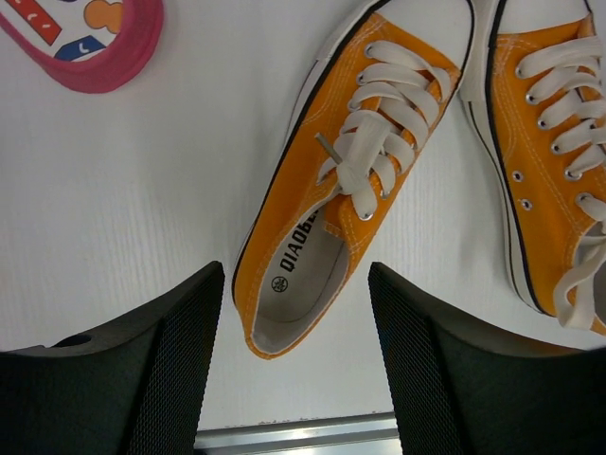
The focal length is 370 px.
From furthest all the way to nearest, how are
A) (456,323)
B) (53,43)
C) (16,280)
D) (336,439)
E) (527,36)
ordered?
(336,439) → (16,280) → (527,36) → (53,43) → (456,323)

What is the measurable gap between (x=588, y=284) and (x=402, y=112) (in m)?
0.157

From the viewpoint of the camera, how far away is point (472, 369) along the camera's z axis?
0.066m

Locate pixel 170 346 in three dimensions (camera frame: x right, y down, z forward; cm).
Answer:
(-3.3, 2.9, 9.2)

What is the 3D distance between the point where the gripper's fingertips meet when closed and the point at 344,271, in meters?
0.071

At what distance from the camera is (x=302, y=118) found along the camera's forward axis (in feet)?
0.750

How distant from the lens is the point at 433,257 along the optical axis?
0.934 ft

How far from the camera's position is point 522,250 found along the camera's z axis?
262mm

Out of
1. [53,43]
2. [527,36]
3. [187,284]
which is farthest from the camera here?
[527,36]

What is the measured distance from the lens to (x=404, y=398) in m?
0.108

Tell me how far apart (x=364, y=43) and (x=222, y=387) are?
0.852 feet

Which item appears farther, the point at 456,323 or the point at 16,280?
the point at 16,280

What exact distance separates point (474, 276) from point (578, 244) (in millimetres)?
79

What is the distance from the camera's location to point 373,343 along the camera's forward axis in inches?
11.52

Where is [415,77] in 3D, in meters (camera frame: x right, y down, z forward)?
(0.063, -0.086, 0.208)

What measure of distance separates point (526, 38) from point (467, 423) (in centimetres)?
23.4

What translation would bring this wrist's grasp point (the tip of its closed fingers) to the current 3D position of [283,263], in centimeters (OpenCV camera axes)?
(-1.0, 0.5, 10.5)

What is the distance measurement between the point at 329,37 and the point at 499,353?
0.238m

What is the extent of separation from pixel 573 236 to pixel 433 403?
19.8 centimetres

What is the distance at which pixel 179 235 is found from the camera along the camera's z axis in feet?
0.854

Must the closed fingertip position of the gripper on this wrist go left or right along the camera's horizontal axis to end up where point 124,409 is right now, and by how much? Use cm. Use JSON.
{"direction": "left", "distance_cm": 3.0}

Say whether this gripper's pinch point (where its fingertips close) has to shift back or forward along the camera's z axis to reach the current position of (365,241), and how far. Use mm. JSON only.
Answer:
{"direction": "forward", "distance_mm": 59}

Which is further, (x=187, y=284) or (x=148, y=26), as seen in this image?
(x=148, y=26)

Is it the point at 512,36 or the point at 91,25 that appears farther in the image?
the point at 512,36

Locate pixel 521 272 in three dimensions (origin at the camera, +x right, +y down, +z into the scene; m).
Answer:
(0.160, 0.031, 0.271)

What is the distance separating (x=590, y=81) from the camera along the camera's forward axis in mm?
216

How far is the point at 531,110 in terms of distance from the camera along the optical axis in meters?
0.225
